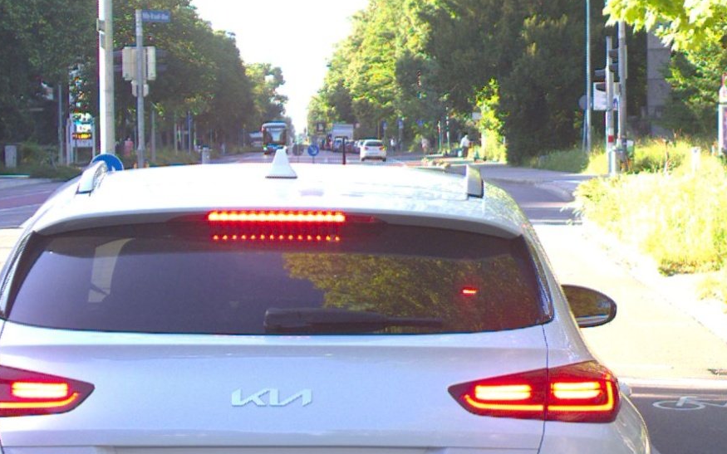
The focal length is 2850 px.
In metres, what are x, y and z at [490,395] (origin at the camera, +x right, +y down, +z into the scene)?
(0.28, 0.37, 6.23)

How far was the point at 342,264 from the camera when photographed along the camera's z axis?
6.46 m

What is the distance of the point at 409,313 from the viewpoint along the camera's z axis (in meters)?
6.22

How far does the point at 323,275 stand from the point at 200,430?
560mm

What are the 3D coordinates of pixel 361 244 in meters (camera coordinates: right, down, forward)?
(-0.01, 0.04, 6.53)

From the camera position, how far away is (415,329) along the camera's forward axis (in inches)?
245

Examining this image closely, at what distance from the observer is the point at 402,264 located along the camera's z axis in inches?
257

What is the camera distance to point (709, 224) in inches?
1318

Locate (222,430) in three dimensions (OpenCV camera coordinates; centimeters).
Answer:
(-30, 43, 612)

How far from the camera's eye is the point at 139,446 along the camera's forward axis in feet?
20.1

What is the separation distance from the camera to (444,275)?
21.5ft

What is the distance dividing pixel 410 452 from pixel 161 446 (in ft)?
1.75

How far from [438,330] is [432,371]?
16 centimetres

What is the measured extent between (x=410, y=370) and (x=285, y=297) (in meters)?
0.31

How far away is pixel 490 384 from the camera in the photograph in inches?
245

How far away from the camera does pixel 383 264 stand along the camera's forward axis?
6.49 m
